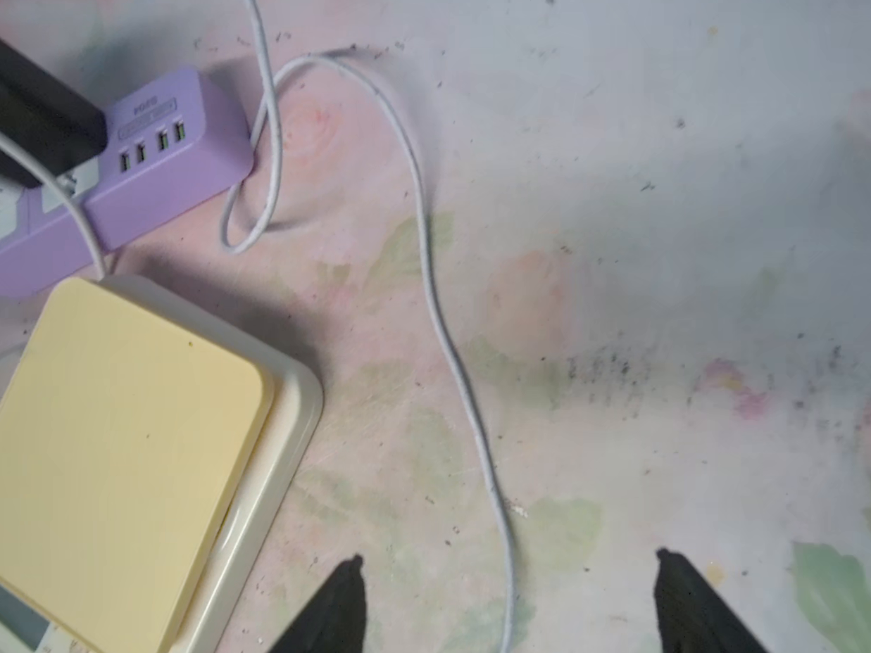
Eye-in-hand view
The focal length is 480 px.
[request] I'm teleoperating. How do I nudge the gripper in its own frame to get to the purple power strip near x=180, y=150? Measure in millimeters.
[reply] 157 mm left, 48 mm up and 174 mm forward
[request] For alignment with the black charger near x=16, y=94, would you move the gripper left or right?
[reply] left
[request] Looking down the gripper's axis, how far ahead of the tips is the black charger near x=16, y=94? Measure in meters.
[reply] around 0.158 m
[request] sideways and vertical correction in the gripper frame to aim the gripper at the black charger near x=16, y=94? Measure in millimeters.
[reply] 212 mm left and 73 mm up
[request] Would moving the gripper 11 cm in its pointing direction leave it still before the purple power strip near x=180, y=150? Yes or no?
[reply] yes
